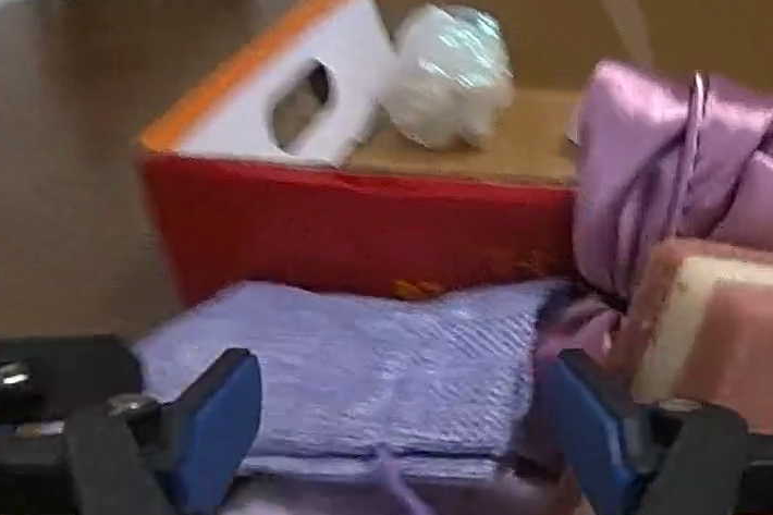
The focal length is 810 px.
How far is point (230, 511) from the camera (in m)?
0.173
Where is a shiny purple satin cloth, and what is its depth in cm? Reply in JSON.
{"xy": [712, 152], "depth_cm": 16.1}
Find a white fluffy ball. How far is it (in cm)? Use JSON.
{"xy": [446, 76], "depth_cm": 36.2}
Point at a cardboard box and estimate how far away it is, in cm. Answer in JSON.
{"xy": [462, 229], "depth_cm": 23.2}
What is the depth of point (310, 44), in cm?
36.9
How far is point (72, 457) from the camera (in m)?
0.079
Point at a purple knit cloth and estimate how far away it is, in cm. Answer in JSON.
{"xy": [376, 369], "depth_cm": 18.4}
